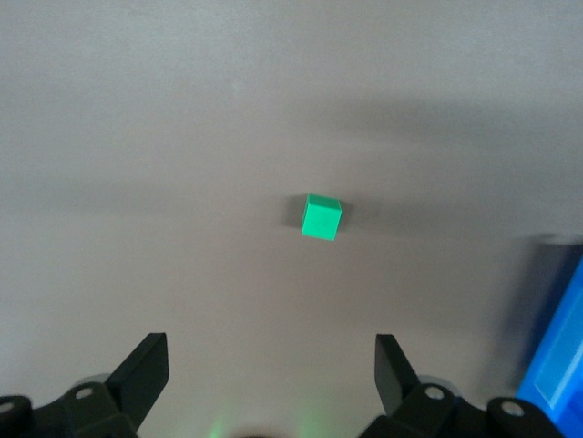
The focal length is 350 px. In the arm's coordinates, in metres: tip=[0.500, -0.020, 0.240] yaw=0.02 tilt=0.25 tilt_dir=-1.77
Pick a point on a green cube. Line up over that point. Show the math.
Green cube: pixel (321, 218)
Going straight down, the gripper lands at: (295, 214)
Error right in the picture: about 0.026 m
Error up in the picture: about 0.004 m
Picture right, in the arm's axes = (cos(yaw), sin(yaw)) = (cos(0.02), sin(0.02)) = (1.000, 0.020)
Picture up, in the arm's axes = (-sin(yaw), cos(yaw)) = (-0.020, 1.000)
Move = error right * picture right + error up * picture up = 0.026 * (1.000, 0.020) + 0.004 * (-0.020, 1.000) = (0.026, 0.005) m
Target = tip + move = (0.500, -0.020) + (0.026, 0.005) = (0.526, -0.015) m
Distance to move = sqrt(0.026^2 + 0.005^2) = 0.026 m
Lined up already (within 0.02 m)? 0.026 >= 0.02, so no
